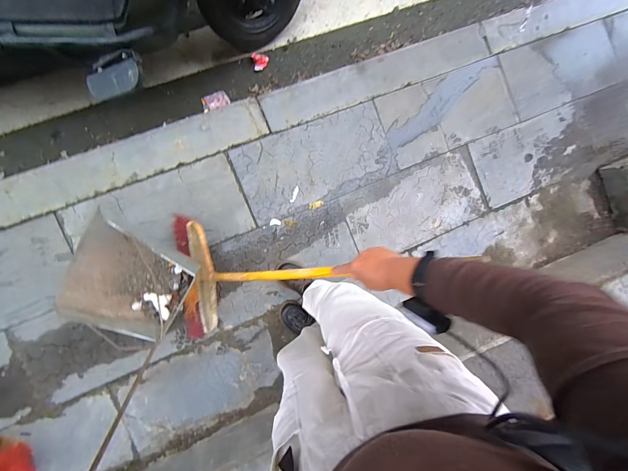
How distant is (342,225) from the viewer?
118.5cm

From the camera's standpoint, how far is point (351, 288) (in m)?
0.712

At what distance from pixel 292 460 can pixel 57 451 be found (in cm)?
118.1

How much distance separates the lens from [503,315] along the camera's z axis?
0.307 m

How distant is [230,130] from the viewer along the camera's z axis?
1106 millimetres

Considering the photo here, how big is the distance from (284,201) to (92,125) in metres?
0.739

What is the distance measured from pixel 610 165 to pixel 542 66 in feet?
1.754

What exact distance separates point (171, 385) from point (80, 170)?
81.6 centimetres

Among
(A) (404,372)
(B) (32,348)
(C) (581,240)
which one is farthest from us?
(C) (581,240)

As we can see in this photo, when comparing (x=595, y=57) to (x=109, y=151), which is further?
(x=595, y=57)

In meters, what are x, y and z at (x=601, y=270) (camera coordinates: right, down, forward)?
(1.032, 0.127, 1.089)

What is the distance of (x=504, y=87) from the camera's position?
129.9 centimetres

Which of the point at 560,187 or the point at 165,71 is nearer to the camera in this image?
the point at 165,71

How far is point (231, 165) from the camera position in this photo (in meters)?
1.114

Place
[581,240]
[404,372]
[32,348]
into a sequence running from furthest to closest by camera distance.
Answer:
[581,240] > [32,348] > [404,372]

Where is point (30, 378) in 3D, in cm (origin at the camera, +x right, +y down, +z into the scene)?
(-95.7, 48.5, 102.4)

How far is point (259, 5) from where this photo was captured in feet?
3.517

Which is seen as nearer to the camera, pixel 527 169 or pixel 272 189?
pixel 272 189

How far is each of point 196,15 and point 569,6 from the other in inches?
63.90

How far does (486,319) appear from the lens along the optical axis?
1.066 ft

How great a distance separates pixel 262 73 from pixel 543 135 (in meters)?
1.240

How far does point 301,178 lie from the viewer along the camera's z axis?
1.158m

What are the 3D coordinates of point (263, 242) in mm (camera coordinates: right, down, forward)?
(-191, 25, 1137)
